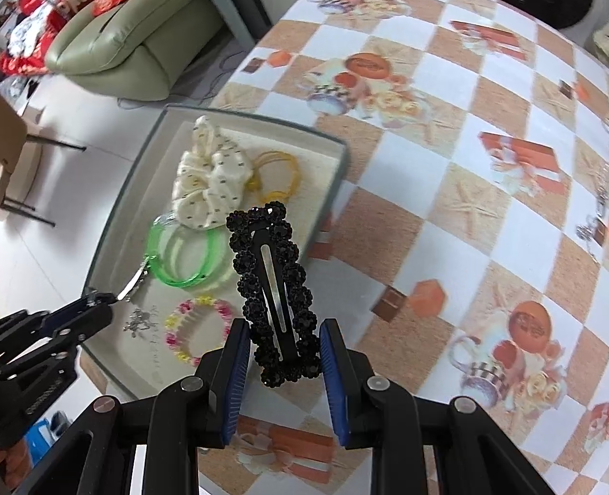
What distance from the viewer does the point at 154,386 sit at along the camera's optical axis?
0.820ft

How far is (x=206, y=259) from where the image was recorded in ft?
0.804

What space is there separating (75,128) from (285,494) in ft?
6.384

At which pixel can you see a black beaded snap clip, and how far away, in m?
[273, 296], 0.124 m

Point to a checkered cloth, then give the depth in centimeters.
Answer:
[458, 195], 22.7 centimeters

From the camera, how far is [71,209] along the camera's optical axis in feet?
3.672

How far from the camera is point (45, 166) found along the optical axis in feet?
4.220

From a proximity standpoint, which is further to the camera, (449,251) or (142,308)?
(142,308)

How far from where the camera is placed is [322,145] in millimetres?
244

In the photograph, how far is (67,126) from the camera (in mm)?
1298

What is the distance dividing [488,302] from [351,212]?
0.140 metres

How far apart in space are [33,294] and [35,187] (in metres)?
0.716

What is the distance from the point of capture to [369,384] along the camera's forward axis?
7.4 cm

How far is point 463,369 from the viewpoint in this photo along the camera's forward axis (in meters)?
0.200

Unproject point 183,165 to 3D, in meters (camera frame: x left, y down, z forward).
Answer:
(0.109, -0.076, 0.246)

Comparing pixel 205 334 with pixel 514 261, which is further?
pixel 205 334

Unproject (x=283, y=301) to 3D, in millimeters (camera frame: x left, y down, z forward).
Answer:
(8, 22, 122)

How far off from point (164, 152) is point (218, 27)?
1004 mm
